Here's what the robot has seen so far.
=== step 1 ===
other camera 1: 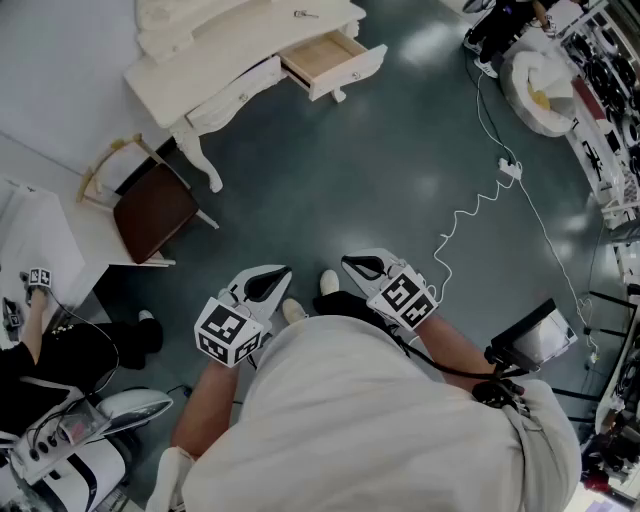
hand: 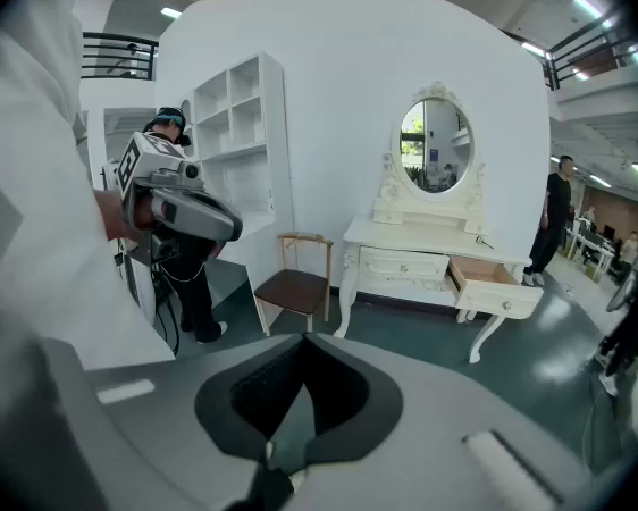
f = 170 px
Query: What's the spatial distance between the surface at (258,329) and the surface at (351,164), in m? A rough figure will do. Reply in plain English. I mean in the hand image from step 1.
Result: The surface at (351,164) lies at a distance from the surface at (258,329) of about 1.45 m.
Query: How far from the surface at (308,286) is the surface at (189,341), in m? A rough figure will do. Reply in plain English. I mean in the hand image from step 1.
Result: The vector from the surface at (189,341) to the surface at (308,286) has a length of 1.12 m.
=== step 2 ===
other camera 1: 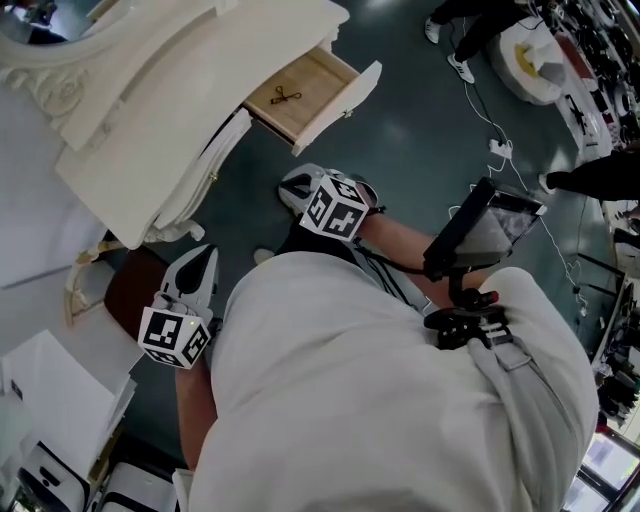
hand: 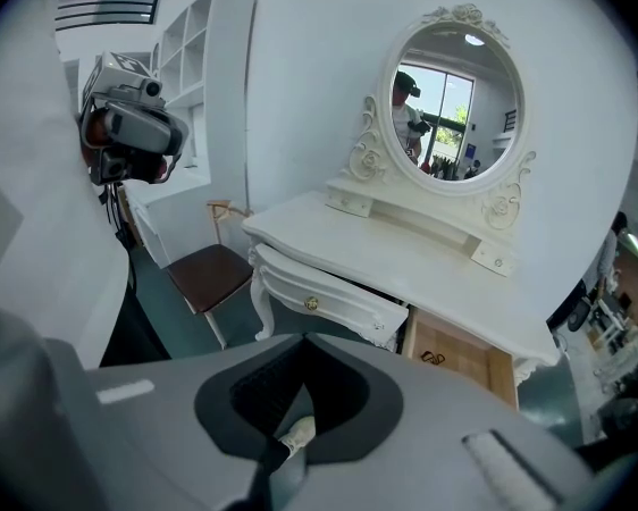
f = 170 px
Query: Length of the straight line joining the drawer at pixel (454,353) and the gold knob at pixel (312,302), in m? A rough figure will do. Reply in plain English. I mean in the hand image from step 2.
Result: Straight-line distance, the drawer at pixel (454,353) to the gold knob at pixel (312,302): 0.42 m.
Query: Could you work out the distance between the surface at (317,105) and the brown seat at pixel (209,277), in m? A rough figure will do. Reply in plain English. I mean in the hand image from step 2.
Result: The vector from the surface at (317,105) to the brown seat at pixel (209,277) has a length of 0.97 m.
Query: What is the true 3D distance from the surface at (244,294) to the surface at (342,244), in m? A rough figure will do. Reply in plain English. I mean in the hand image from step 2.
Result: From the surface at (244,294) to the surface at (342,244) it is 1.01 m.
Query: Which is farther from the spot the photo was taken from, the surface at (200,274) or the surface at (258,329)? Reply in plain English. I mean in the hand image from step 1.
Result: Of the surface at (200,274) and the surface at (258,329), the one sitting further away is the surface at (258,329).
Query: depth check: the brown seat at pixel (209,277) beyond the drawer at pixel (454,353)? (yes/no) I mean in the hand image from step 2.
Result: yes
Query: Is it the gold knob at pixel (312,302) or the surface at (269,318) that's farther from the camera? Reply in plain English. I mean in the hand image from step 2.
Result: Comparing how far the gold knob at pixel (312,302) and the surface at (269,318) are from the camera, the farther is the surface at (269,318).
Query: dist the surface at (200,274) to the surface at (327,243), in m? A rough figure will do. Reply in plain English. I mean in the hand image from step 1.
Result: The Euclidean distance from the surface at (200,274) to the surface at (327,243) measures 0.84 m.
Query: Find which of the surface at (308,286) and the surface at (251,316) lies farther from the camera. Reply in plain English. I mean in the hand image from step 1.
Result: Comparing the surface at (251,316) and the surface at (308,286), the more distant object is the surface at (251,316).
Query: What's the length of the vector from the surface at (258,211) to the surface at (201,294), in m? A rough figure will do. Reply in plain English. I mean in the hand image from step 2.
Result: The distance separating the surface at (258,211) and the surface at (201,294) is roughly 0.68 m.
